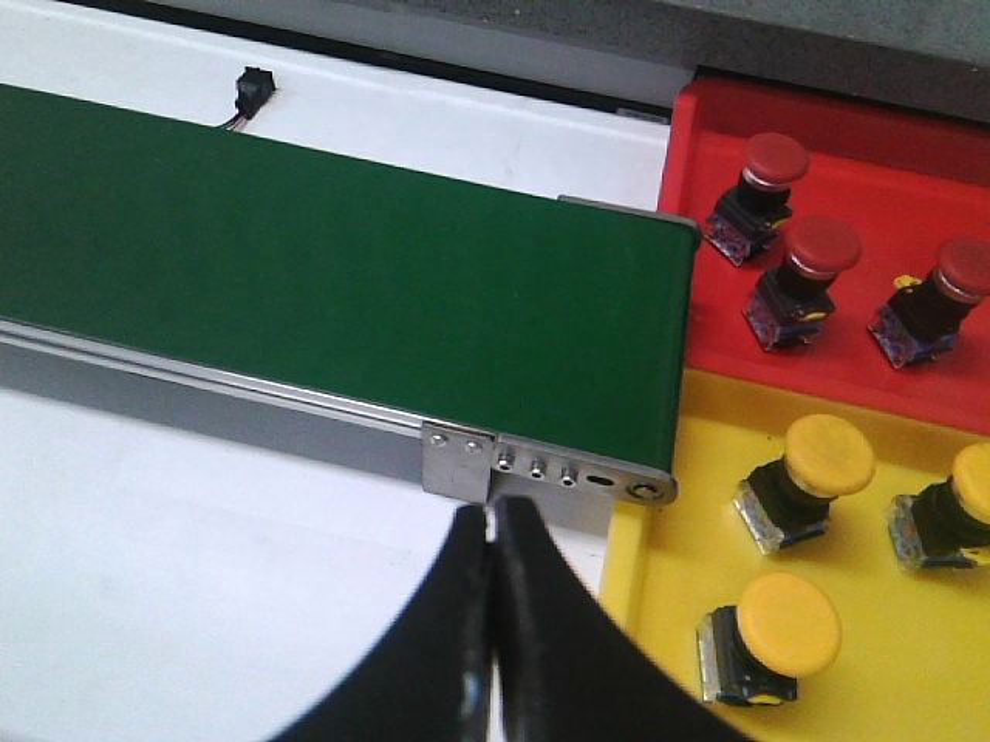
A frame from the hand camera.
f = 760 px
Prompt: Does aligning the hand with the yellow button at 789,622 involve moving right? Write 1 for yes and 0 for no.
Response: 1

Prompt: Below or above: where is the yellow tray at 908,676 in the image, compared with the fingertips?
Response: The yellow tray at 908,676 appears below the fingertips in the image.

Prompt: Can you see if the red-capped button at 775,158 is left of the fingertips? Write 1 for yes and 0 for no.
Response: 0

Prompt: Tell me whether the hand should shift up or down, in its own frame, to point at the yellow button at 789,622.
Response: Go down.

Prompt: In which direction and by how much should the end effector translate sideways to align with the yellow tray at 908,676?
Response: My estimate is 18.4 centimeters right.

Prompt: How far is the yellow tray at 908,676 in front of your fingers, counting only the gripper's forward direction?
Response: About 17.7 centimeters along the axis.

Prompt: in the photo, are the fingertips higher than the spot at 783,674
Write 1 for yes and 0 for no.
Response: 1.

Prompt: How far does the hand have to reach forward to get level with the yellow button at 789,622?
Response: 13.3 centimeters in the pointing direction.

